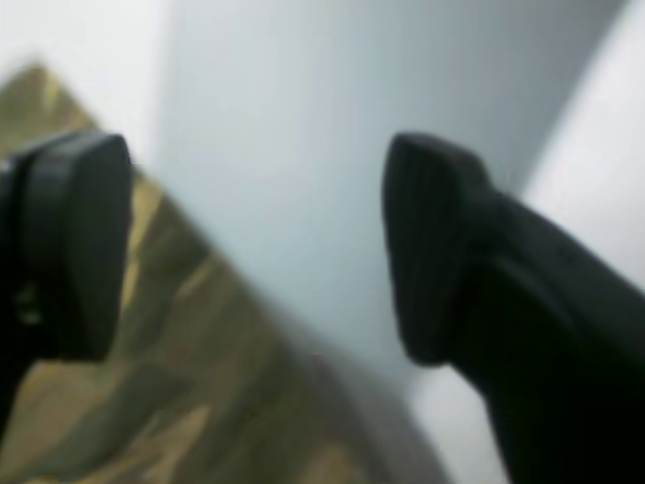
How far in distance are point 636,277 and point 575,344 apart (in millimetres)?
102

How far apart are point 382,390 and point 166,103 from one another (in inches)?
4.98

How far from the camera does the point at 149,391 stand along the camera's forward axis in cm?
16.8

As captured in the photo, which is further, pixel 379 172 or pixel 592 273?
pixel 379 172

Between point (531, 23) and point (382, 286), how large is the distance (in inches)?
3.75

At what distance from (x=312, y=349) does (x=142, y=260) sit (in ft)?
0.21

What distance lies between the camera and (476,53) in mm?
178

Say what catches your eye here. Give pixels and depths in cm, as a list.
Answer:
- fabric (169, 402): 16.6 cm

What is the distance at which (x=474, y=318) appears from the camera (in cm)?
8.4

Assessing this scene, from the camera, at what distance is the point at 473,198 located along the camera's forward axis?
82 millimetres

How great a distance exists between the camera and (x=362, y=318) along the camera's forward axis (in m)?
0.17

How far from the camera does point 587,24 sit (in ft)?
0.57

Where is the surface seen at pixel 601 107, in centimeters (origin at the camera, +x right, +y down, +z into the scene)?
(7.9, -3.9, 16.6)

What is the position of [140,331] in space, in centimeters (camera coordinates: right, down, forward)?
(-6.0, 2.9, 17.5)

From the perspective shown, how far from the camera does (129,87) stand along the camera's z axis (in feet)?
0.67

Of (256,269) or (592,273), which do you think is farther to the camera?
(256,269)

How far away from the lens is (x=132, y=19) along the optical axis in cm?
21.3
